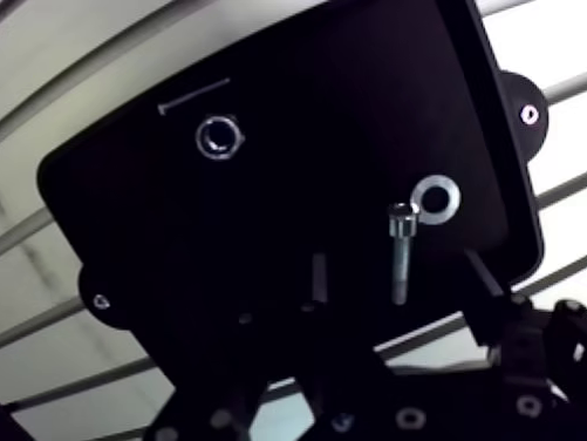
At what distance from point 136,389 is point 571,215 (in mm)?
268

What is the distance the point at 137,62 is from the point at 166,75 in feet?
0.048

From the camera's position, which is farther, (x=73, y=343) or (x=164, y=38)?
(x=73, y=343)

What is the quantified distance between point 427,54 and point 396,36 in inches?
0.57

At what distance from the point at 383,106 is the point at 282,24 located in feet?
0.171

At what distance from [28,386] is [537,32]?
1.180ft

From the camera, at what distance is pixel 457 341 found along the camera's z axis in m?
0.234

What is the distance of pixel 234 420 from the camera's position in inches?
3.79

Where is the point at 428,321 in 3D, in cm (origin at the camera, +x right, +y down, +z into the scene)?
(6.6, 5.0, 21.2)

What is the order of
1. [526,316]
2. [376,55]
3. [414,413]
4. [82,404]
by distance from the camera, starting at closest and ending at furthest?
[414,413] < [526,316] < [376,55] < [82,404]

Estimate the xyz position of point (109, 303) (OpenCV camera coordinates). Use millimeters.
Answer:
(-89, 40, 203)

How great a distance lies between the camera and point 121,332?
0.752 feet

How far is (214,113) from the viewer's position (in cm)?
17.4

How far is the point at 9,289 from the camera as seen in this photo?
221mm

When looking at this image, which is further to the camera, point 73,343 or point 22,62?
point 73,343

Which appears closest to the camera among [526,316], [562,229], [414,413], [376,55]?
[414,413]

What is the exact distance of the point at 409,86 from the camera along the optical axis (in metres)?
0.172

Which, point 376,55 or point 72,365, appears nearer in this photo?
point 376,55

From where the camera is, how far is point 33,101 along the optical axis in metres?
0.186

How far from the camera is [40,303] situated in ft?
0.732

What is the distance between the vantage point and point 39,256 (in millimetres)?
213

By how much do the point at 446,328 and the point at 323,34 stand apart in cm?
16.4

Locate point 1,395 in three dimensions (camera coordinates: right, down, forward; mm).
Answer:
(-213, 125, 257)
